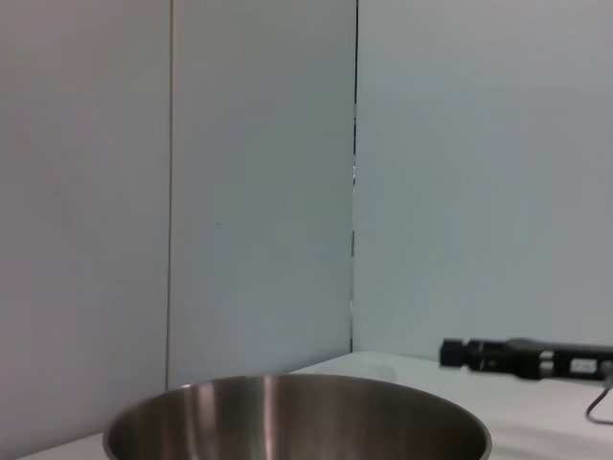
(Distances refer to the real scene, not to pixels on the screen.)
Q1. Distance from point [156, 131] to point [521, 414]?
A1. 50.3 cm

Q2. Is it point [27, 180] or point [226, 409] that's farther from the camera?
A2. Point [27, 180]

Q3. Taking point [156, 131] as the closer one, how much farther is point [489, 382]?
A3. 13.8 cm

